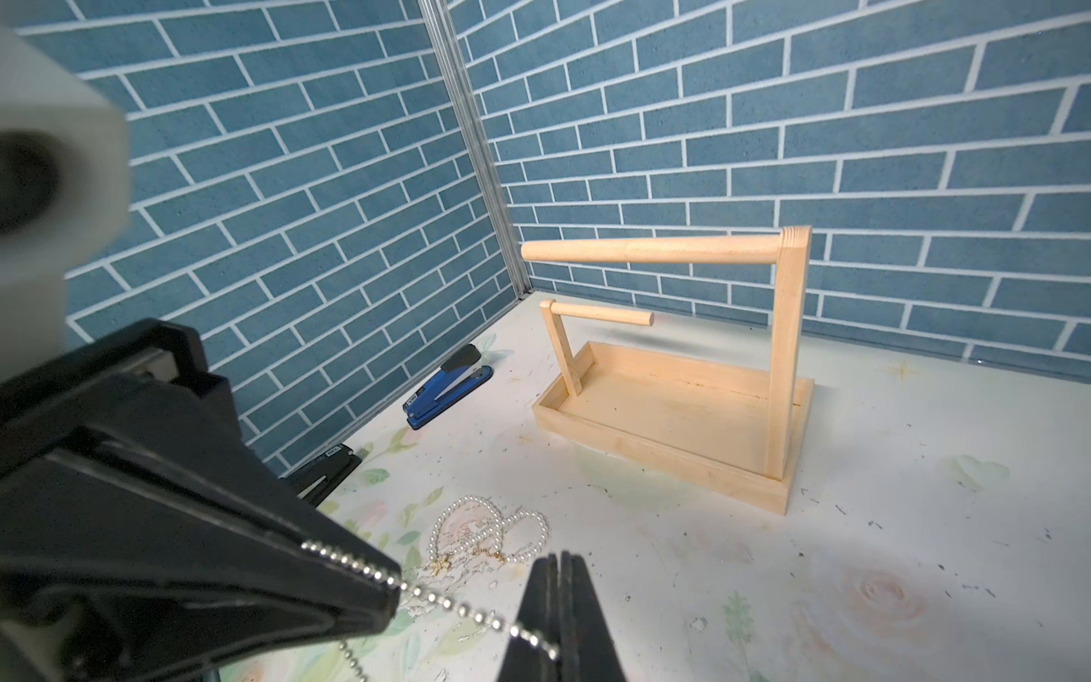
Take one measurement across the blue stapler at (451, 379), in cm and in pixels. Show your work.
True span ~ 14.4 cm
Endpoints: (406, 412), (480, 359)
Apparent span = sqrt((480 - 406)**2 + (412 - 359)**2) = 91 px
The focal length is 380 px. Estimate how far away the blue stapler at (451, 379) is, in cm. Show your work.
Depth = focal length * true span / apparent span = 380 * 14.4 / 91 = 60.1 cm
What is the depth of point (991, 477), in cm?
34.4
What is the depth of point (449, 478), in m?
0.51
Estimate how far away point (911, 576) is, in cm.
30.3
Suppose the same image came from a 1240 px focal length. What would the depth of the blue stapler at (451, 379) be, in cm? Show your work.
Depth = focal length * true span / apparent span = 1240 * 14.4 / 91 = 196.2 cm
